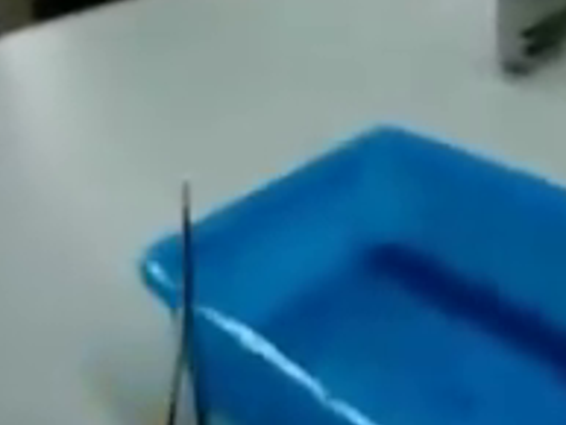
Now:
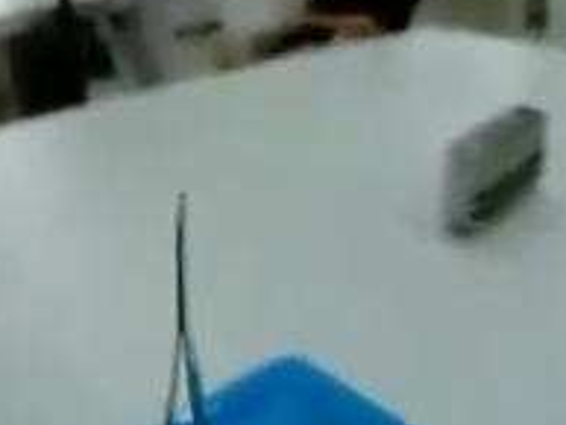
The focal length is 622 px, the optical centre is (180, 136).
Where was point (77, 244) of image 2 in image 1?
[134, 107]
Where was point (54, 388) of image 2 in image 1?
[128, 224]
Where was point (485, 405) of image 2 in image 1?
hidden
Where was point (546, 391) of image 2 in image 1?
out of view
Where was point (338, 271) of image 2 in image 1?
[400, 109]
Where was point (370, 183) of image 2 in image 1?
[418, 41]
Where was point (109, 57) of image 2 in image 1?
out of view
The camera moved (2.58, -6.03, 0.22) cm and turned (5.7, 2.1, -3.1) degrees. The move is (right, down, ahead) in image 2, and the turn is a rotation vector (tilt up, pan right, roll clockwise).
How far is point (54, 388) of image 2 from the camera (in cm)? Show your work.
In image 1: (128, 224)
Lens distortion: too large to triangulate
Depth ≈ 31.0 cm
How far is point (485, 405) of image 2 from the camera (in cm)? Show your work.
In image 1: hidden, so can't triangulate
Depth ≈ 25.9 cm
